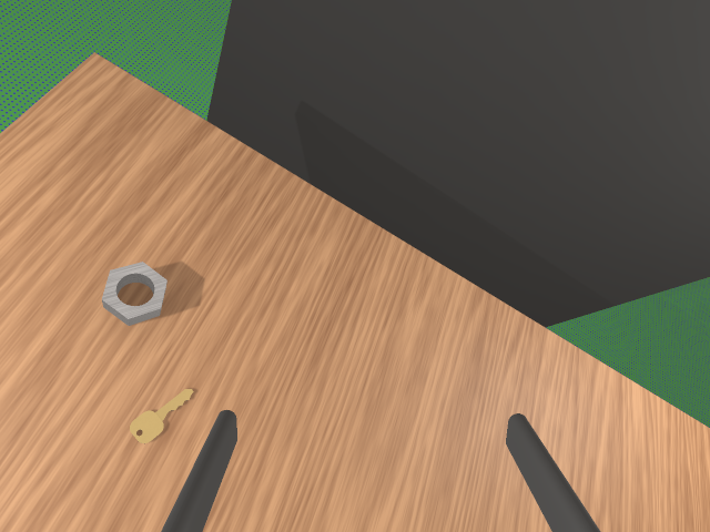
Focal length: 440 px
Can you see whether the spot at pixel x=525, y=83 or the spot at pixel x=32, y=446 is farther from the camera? It would be the spot at pixel x=525, y=83.
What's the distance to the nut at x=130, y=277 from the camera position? The nut at x=130, y=277 sits about 32.5 cm away.
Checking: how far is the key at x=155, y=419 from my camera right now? It's 30.8 cm away.
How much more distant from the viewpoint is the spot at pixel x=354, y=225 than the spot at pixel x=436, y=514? It's 7.3 cm deeper.
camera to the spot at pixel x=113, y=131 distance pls 37.4 cm or so.
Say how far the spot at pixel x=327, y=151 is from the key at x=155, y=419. Roughly 66.1 cm in a straight line.
